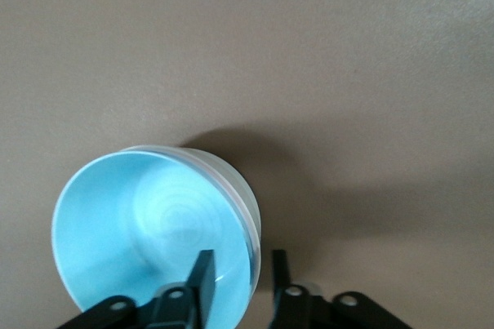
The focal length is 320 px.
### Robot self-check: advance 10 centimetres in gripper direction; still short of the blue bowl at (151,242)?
no

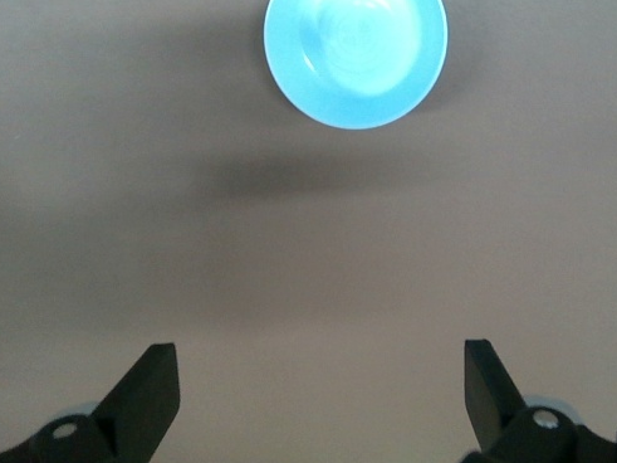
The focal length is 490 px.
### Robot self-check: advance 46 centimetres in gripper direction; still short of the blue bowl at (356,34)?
no

